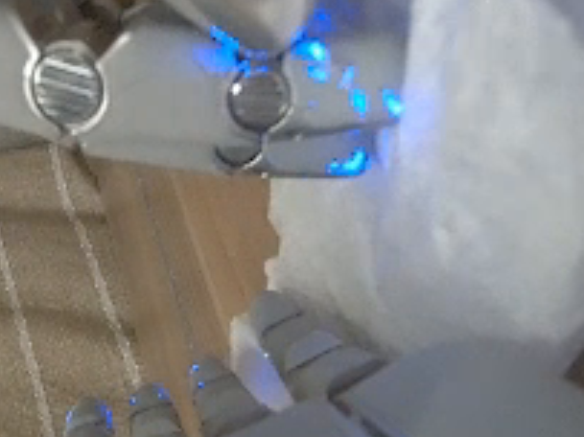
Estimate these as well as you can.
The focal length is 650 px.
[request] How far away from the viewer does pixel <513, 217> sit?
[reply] Pixel <513, 217> appears at a camera distance of 112 mm.
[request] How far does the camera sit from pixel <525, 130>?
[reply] From where the picture was taken, pixel <525, 130> is about 111 mm away.
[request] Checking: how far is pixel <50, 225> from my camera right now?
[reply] The distance from the camera to pixel <50, 225> is 842 mm.
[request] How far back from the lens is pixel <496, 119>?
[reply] Pixel <496, 119> appears at a camera distance of 113 mm.
